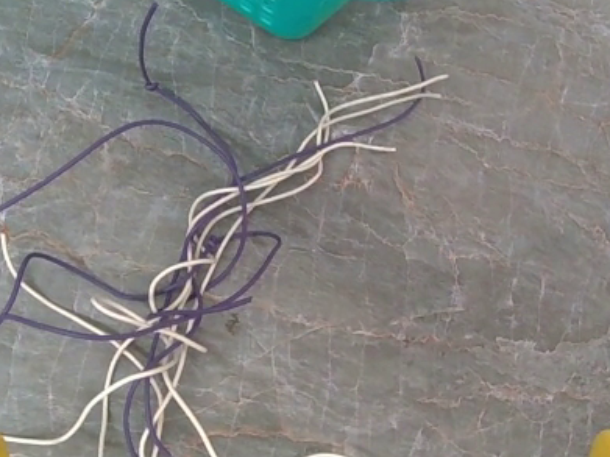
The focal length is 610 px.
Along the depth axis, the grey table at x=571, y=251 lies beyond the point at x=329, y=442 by 4.7 centimeters.
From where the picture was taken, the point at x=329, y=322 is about 26.5 centimeters away.
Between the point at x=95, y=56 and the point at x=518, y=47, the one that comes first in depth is the point at x=95, y=56.
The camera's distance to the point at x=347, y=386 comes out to 26.0 centimeters.
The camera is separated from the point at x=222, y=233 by 26.3 centimeters.
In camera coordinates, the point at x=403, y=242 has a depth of 28.1 centimeters.
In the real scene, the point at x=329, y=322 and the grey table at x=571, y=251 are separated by 12.9 centimeters, point to point.
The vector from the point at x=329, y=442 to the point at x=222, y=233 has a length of 9.9 centimeters.
